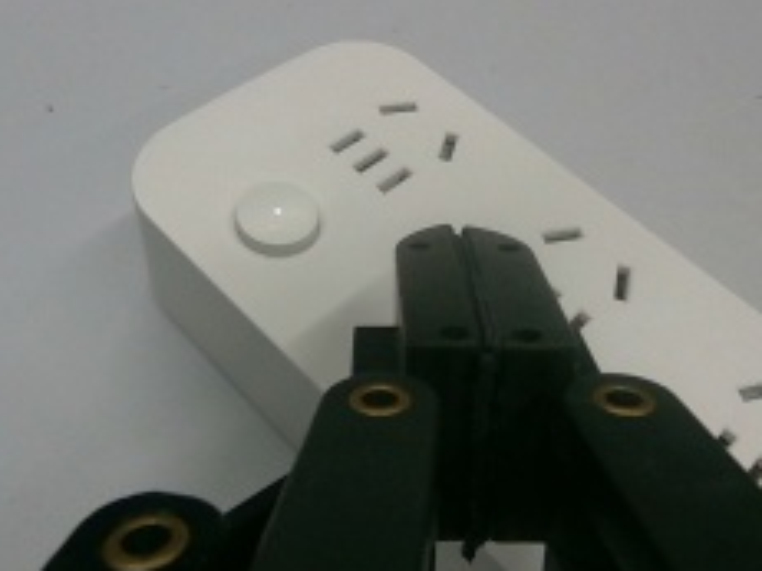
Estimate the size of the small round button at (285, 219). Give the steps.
Real span ≈ 1.4 cm
Opposite edges: (235, 219), (318, 219)
Span in the image = 318 - 235 = 83 px
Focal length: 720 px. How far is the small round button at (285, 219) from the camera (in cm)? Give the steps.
Distance from the camera = focal length × real span / span in the image = 720 × 1.4 / 83 = 12.1 cm
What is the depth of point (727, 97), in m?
0.208
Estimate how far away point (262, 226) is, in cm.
12.3
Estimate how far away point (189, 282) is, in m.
0.127
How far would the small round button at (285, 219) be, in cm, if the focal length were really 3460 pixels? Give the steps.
Distance from the camera = focal length × real span / span in the image = 3460 × 1.4 / 83 = 58.4 cm
